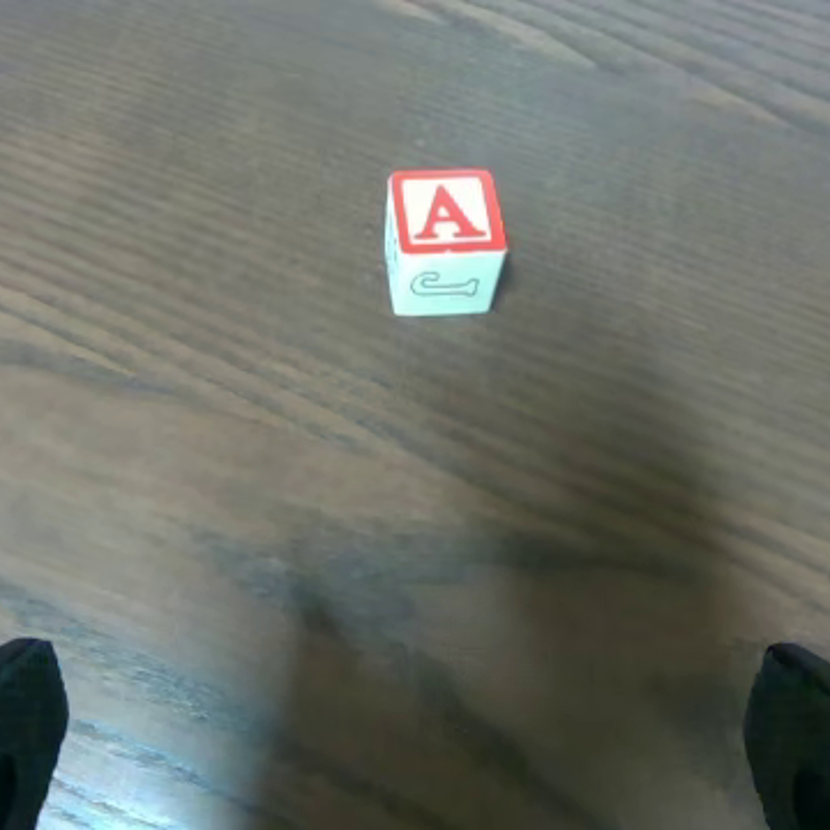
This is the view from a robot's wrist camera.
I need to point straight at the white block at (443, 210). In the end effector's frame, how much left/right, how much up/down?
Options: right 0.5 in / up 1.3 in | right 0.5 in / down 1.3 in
right 0.5 in / up 1.3 in
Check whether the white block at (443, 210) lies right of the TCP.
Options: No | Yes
Yes
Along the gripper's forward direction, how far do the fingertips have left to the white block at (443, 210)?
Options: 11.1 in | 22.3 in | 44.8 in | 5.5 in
5.5 in
